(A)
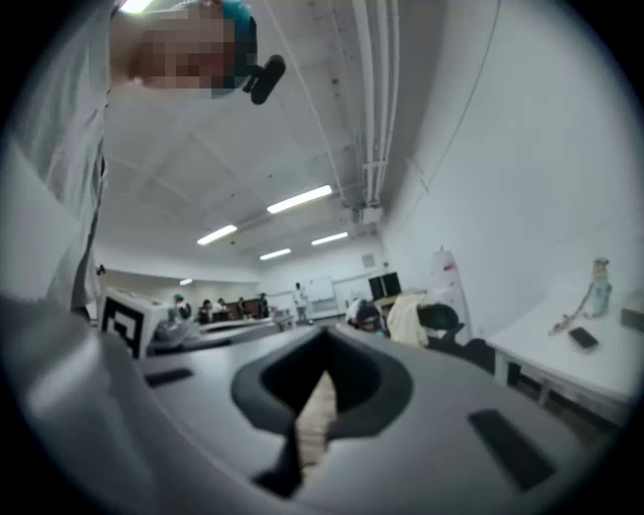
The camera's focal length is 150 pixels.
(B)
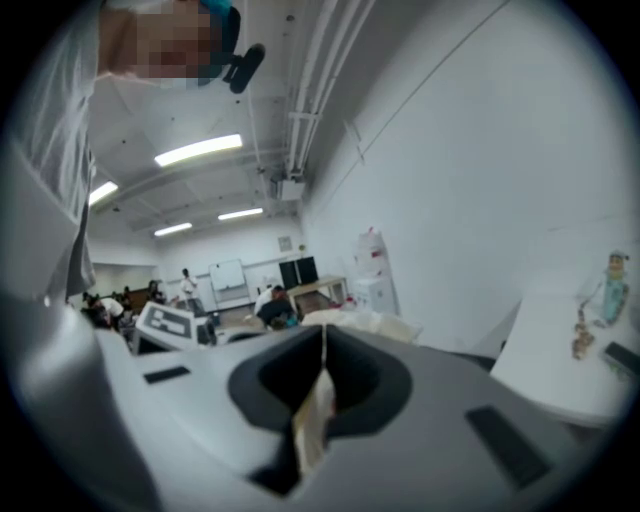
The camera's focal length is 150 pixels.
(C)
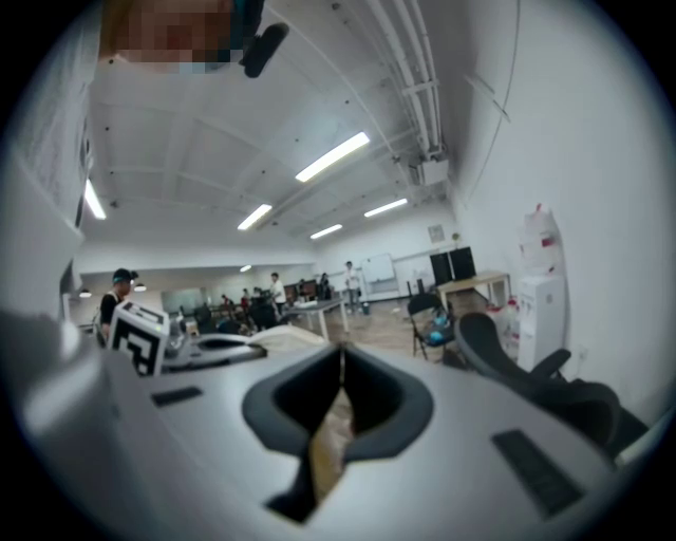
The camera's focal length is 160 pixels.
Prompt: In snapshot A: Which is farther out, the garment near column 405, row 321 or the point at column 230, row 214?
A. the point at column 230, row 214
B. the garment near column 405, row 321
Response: A. the point at column 230, row 214

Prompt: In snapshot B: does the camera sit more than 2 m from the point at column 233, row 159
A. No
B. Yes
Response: B. Yes

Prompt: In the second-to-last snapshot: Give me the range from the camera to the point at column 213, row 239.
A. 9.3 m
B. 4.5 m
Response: B. 4.5 m

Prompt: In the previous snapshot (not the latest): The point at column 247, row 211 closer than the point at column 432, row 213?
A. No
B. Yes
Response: A. No

